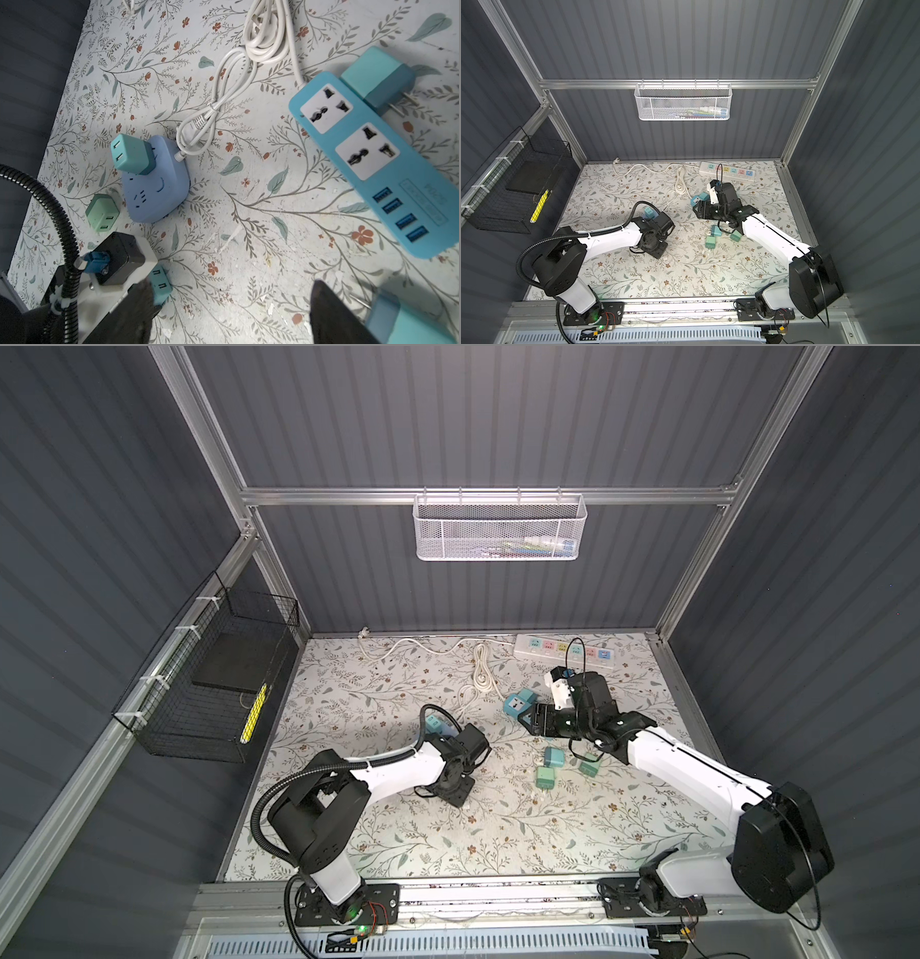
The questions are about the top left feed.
distance between the seated plug at 128,153 and the teal power strip at 384,164 = 263 mm
distance between the point at 443,14 and the point at 162,340 = 436 mm
distance between the point at 105,65 and the point at 288,183 = 474 mm
distance between the point at 54,207 and the point at 354,9 = 337 mm
the teal power strip at 384,164 observed depth = 176 mm
camera-to-seated plug at 128,153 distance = 279 mm
camera depth of the point at 13,17 = 513 mm
the point at 105,65 depth from viewpoint = 493 mm
